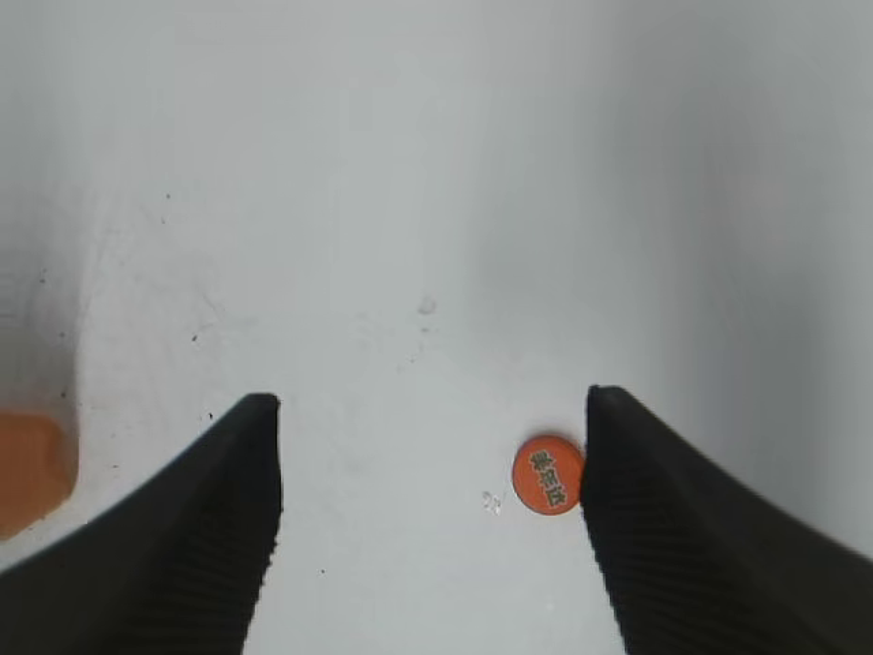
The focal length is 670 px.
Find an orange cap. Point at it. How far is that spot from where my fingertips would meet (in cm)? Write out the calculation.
Where the fingertips would meet: at (433, 443), depth ≈ 12.1 cm
Orange cap: at (550, 463), depth ≈ 25.9 cm
Forward = object depth - fingertip depth = 25.9 - 12.1 = 13.8 cm
Right of the fingertips ≈ 4.4 cm
Down from the fingertips ≈ 3.7 cm
Total distance = √(forward² + right² + down²) = √(13.8² + 4.4² + 3.7²) = 14.9 cm
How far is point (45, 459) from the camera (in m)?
0.302
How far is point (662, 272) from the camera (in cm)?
26.2
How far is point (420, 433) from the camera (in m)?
0.284
